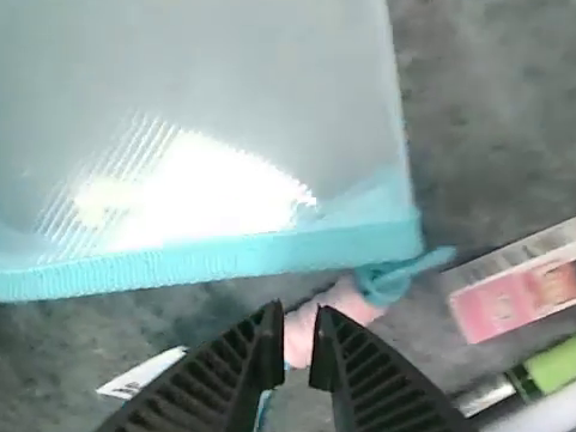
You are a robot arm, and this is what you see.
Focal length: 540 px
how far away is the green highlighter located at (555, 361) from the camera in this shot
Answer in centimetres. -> 14 centimetres
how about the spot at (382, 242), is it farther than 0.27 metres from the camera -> No
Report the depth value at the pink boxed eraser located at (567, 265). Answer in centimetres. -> 13 centimetres
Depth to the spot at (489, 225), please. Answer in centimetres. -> 14 centimetres
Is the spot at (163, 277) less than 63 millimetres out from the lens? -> No
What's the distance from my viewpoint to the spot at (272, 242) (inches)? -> 5 inches
